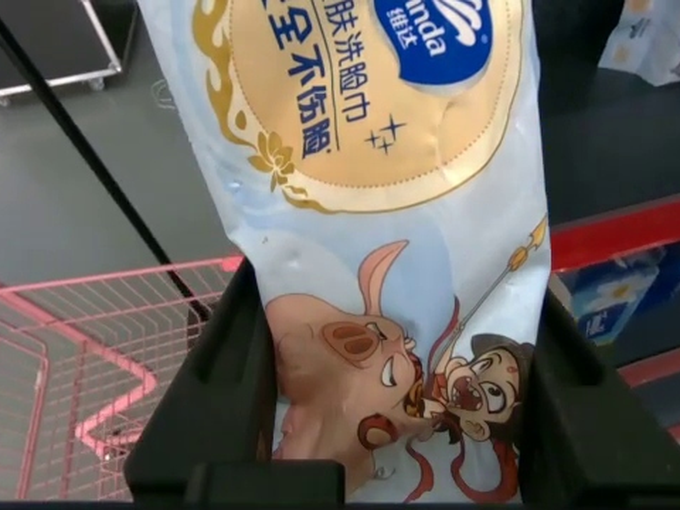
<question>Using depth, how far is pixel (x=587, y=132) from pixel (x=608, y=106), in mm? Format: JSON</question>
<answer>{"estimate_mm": 55}</answer>
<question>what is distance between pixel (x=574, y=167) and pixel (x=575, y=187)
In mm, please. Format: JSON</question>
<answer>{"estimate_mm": 29}</answer>
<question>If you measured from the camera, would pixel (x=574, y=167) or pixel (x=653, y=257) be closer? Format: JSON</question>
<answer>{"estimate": "pixel (x=574, y=167)"}</answer>
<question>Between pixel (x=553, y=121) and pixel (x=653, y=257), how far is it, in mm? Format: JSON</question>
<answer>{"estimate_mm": 285}</answer>
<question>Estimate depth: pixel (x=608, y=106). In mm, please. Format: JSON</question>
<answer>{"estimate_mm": 500}</answer>
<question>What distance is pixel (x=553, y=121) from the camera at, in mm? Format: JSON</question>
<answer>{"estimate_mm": 490}</answer>
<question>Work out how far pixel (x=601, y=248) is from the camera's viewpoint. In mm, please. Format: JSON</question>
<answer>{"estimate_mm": 402}</answer>
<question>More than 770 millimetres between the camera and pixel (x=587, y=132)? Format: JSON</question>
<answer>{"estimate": false}</answer>
